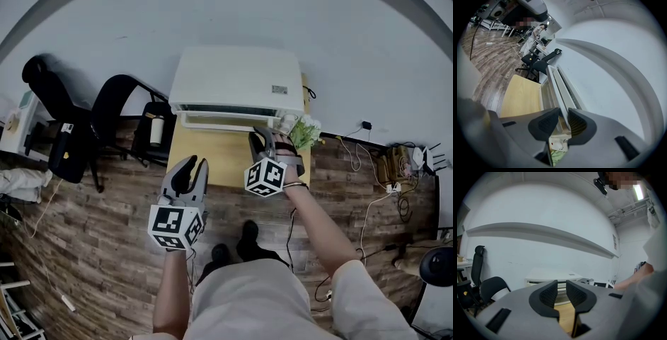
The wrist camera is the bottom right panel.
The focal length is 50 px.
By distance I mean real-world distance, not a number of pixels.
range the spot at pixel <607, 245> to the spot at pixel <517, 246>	1900 millimeters.
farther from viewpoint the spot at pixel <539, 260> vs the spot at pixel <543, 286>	The spot at pixel <539, 260>.
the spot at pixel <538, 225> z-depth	521 millimeters.
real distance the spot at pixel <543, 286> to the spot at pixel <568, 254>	746 millimeters.
